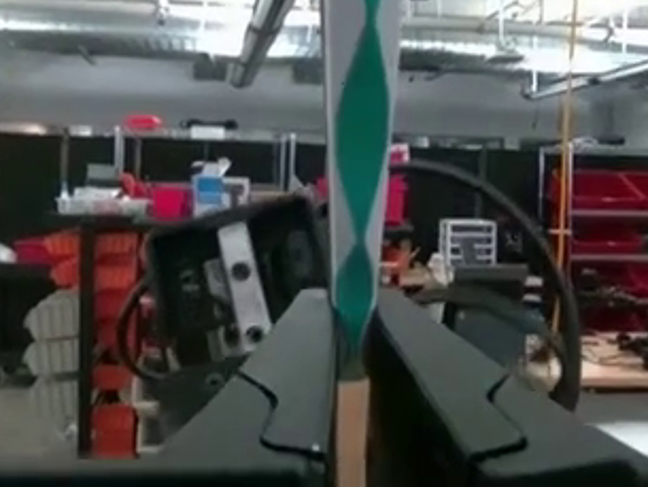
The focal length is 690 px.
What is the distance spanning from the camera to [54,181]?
14.800 feet

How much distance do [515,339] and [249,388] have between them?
2286 millimetres

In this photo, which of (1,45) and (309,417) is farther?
(1,45)

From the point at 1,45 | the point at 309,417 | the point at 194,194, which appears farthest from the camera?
the point at 1,45

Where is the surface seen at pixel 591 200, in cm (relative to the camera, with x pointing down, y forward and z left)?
(-29.4, 475.0, -179.5)

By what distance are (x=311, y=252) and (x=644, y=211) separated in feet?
16.249

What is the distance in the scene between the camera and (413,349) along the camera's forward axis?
0.083 m

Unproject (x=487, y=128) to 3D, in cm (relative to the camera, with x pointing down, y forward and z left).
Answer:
(-84.6, 508.1, -118.6)

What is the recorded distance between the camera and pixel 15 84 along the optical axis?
501.1cm

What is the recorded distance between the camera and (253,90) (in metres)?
5.123

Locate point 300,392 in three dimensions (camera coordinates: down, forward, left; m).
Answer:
(0.015, 0.071, 0.003)

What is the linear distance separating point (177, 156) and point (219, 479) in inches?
173.48

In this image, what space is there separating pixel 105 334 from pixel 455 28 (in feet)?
11.044

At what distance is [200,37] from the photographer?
15.368 feet

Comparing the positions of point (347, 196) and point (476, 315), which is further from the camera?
point (476, 315)

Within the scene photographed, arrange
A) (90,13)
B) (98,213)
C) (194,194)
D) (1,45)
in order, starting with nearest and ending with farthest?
(194,194) < (98,213) < (90,13) < (1,45)

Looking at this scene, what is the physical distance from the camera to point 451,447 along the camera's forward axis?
0.220ft

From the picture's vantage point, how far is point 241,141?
14.344ft

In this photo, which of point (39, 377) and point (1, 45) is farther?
point (1, 45)

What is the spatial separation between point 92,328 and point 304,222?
243.8 centimetres

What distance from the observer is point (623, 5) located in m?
4.730

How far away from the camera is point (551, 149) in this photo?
4993 millimetres

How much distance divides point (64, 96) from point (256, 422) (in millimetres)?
5465
